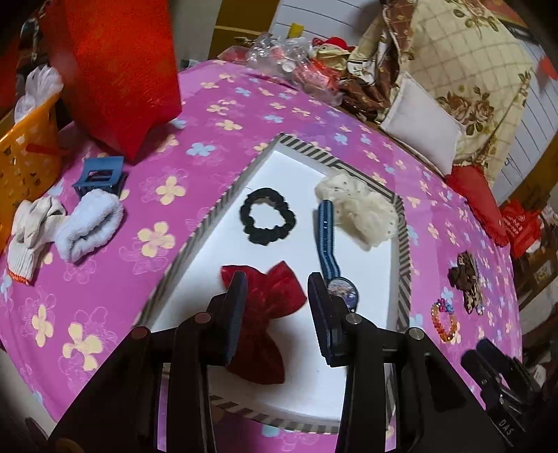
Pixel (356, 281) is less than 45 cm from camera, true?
yes
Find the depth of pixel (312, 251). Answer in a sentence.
It's roughly 24.0 cm from the lens.
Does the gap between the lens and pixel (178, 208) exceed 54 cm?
no
